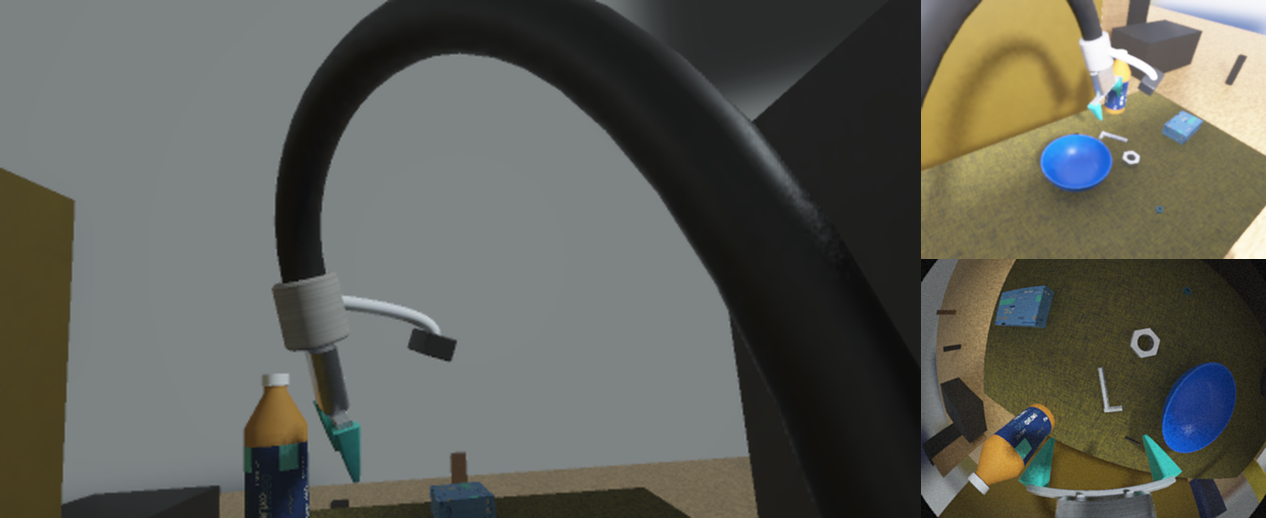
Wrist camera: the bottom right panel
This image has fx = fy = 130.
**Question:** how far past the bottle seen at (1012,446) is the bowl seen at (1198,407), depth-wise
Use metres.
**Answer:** The distance from the camera to the bowl seen at (1198,407) exceeds that to the bottle seen at (1012,446) by 0.049m.

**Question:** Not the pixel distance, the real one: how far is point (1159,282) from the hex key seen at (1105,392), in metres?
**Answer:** Measured in 3D, the distance from point (1159,282) to the hex key seen at (1105,392) is 0.213m.

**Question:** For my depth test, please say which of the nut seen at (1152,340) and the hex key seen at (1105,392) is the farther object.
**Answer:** Between the nut seen at (1152,340) and the hex key seen at (1105,392), the object deeper in the scene is the hex key.

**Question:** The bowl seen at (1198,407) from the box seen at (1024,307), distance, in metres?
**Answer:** Measured point to point, the bowl seen at (1198,407) and the box seen at (1024,307) are 0.357m apart.

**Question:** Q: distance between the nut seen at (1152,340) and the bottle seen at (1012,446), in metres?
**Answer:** Straight-line distance, the nut seen at (1152,340) to the bottle seen at (1012,446): 0.244m.

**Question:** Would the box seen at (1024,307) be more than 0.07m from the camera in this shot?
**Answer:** Yes

